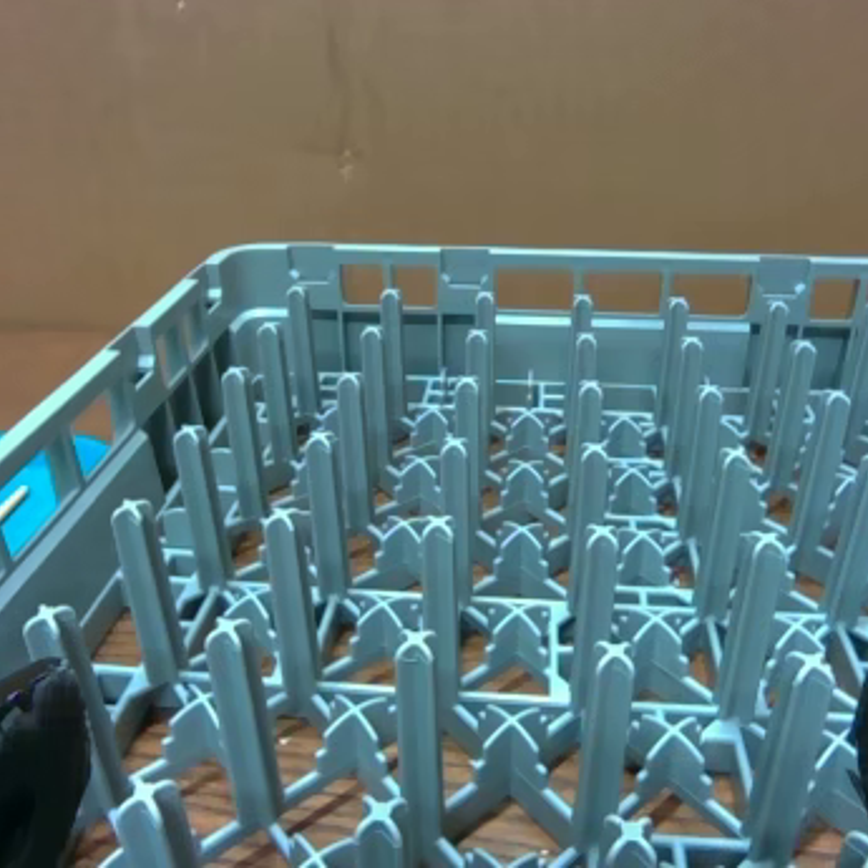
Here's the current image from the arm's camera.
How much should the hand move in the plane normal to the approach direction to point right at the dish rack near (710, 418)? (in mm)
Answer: To center the dish rack near (710, 418) on the tool axis, the gripper moves 105 mm right and 82 mm down.
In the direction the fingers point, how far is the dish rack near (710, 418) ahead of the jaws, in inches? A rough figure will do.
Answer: The approach-axis offset between the TCP and the dish rack near (710, 418) is 10 in.
